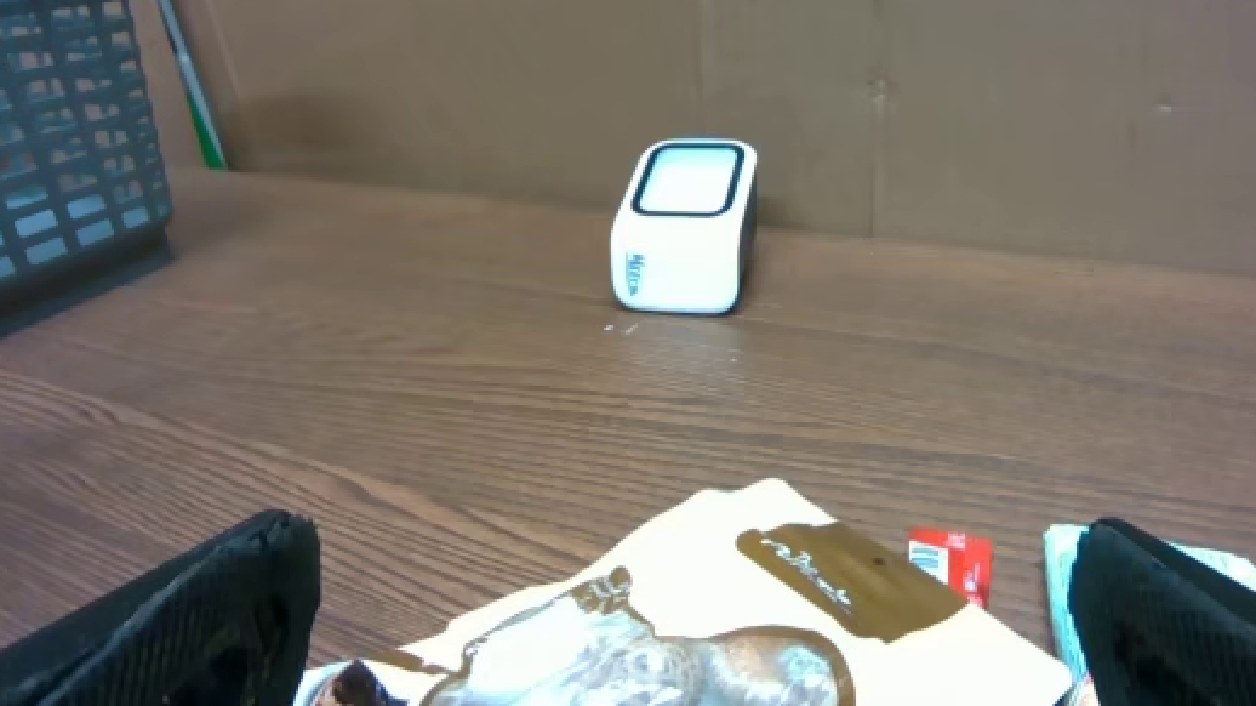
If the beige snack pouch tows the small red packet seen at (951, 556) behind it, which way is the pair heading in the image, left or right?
left
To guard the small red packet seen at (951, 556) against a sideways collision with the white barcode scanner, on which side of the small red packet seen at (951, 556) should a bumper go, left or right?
left
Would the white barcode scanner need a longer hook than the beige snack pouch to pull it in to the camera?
yes
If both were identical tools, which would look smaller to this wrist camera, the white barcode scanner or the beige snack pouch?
the white barcode scanner
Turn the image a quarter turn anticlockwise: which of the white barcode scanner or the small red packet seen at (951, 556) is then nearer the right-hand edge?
the small red packet
